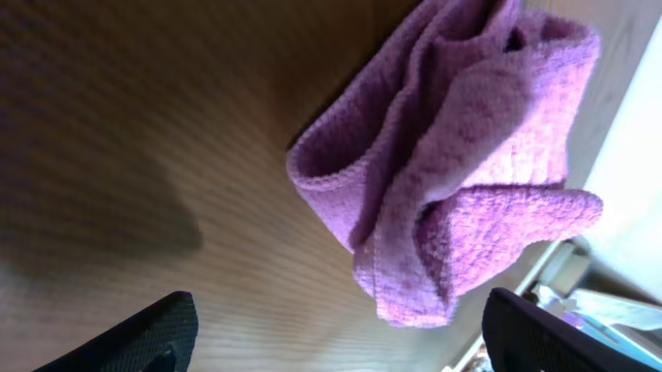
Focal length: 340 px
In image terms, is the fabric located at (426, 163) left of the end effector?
no
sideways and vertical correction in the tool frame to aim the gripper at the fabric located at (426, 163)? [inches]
right 1.0in, up 1.5in
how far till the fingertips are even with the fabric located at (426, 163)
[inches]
0.5in
